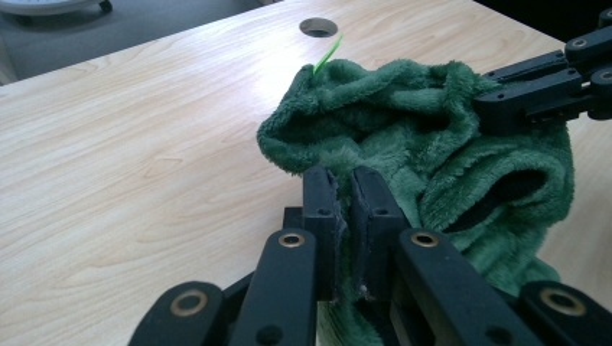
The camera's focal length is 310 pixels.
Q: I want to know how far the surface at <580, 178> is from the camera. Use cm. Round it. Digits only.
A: 27
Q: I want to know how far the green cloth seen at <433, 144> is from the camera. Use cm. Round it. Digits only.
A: 15
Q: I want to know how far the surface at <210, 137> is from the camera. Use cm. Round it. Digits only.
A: 28
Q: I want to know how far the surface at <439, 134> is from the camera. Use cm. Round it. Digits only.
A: 15
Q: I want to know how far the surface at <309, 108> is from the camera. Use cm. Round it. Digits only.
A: 13
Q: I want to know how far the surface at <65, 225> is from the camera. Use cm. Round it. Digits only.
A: 22
